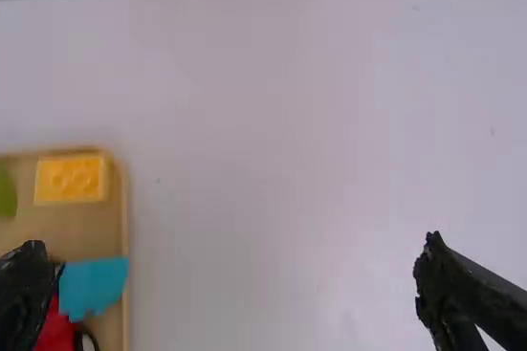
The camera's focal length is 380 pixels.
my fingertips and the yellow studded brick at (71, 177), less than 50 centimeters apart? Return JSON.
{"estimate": true}

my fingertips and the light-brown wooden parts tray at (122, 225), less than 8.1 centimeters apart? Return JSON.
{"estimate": false}

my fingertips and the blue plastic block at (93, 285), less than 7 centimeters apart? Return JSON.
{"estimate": false}

